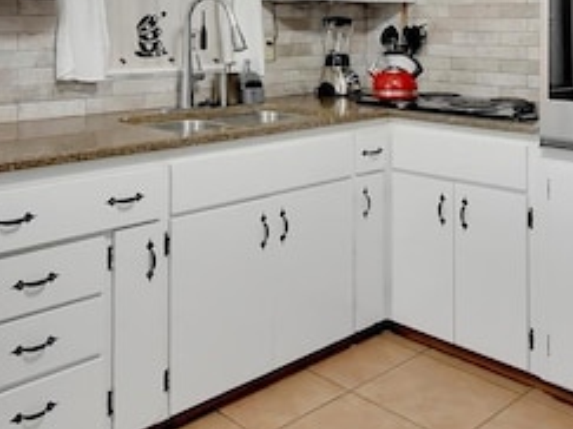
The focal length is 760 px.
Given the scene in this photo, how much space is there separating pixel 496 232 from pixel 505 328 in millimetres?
351

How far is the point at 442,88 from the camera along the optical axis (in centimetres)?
360

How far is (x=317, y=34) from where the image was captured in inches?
144

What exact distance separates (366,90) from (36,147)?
6.30ft

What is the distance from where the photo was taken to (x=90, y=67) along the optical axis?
2.83 m

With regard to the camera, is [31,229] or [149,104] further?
[149,104]

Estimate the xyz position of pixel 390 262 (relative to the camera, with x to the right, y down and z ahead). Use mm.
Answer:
(430, 186, 3233)

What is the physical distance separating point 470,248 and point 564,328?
17.1 inches

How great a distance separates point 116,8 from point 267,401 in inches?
62.3

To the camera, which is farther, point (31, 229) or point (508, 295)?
point (508, 295)

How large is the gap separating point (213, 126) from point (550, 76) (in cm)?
127

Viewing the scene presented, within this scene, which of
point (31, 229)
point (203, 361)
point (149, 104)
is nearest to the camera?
point (31, 229)

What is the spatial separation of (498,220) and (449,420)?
706 millimetres

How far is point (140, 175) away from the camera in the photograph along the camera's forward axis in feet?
7.52

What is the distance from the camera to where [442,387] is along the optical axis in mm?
2881

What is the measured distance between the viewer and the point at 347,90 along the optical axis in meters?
3.61

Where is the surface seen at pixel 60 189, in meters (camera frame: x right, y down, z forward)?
(-0.62, -0.08, 2.10)

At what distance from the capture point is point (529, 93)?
10.7 feet

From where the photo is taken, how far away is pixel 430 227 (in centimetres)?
304

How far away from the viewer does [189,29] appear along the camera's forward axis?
122 inches

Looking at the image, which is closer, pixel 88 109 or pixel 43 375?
pixel 43 375

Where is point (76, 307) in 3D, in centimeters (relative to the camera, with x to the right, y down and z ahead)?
(-59, 25, 221)

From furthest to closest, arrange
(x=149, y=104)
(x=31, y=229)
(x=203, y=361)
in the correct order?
1. (x=149, y=104)
2. (x=203, y=361)
3. (x=31, y=229)
